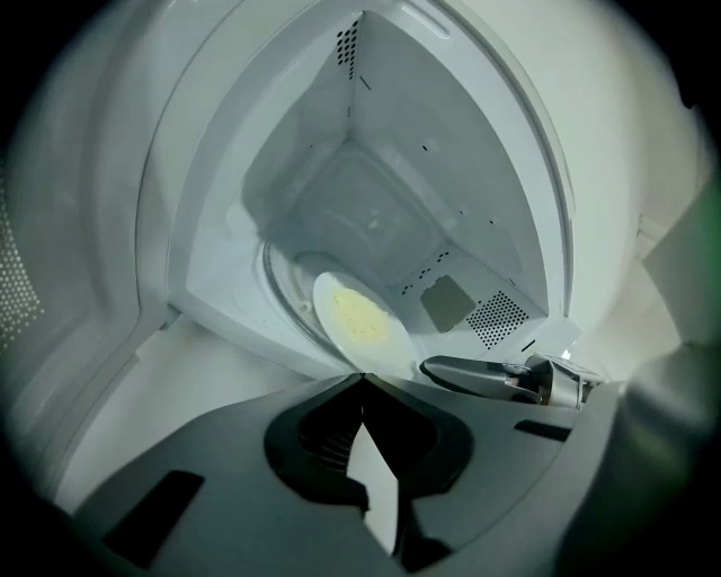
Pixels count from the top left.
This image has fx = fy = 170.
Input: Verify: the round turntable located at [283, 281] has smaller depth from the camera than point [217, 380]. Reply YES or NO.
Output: NO.
